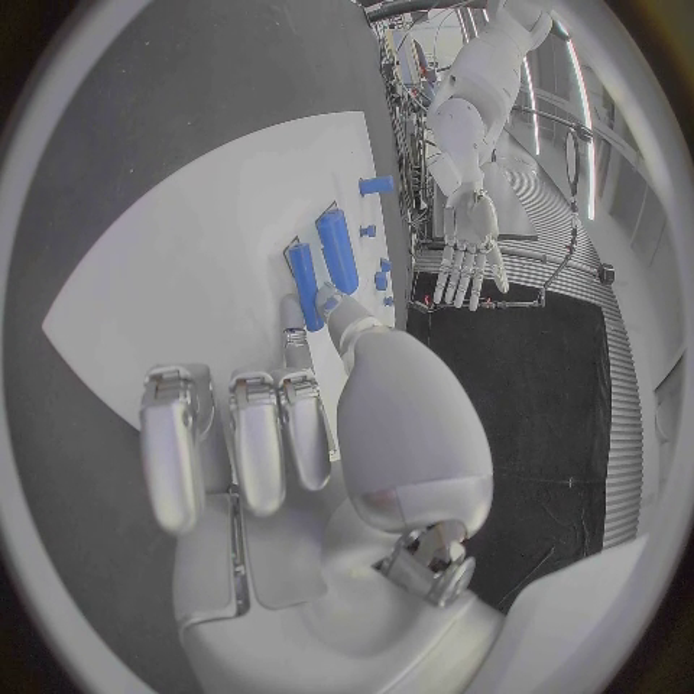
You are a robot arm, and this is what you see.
Okay, how far behind point (301, 271) does the block located at (336, 250) sit (inches)?
Answer: 1.0 inches
What's the range from the camera to point (425, 191) (inches)?
Answer: 24.0 inches
how far away is point (207, 334) from the camera in this shot
Report lengths in inches.
Answer: 3.7 inches
